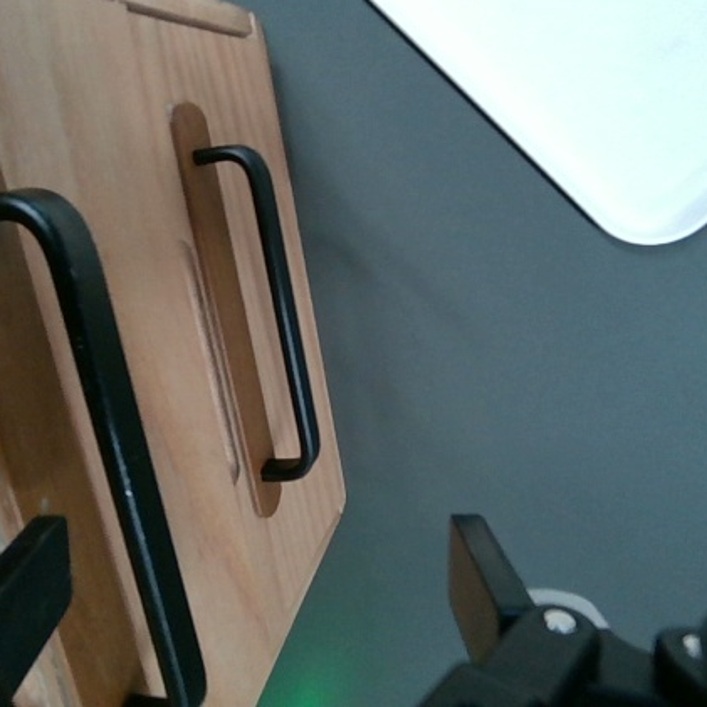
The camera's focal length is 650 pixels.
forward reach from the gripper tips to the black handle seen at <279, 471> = 6.7 in.
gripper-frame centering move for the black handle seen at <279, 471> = Right by 0.1 in, then down by 2.1 in.
